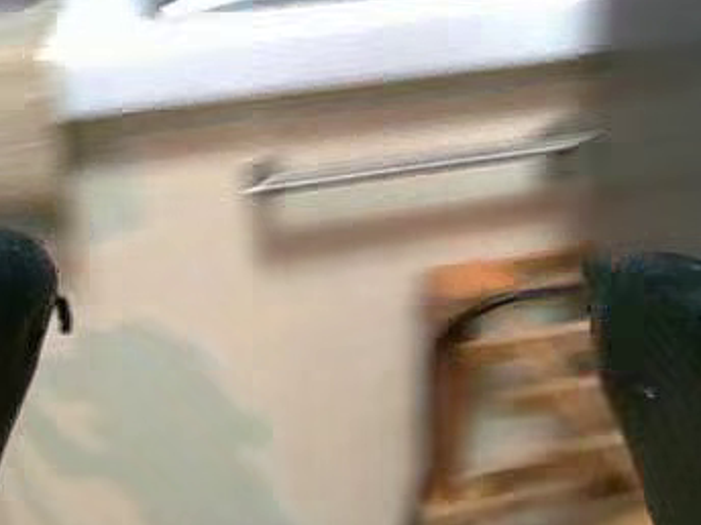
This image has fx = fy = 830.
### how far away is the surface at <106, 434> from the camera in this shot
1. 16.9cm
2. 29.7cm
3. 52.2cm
3. 52.2cm

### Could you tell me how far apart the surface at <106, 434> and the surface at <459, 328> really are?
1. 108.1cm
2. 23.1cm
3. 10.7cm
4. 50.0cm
2. 23.1cm

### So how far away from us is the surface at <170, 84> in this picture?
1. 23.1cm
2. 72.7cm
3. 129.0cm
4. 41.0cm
4. 41.0cm

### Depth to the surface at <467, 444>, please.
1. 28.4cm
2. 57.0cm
2. 57.0cm

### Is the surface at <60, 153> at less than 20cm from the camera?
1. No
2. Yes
1. No

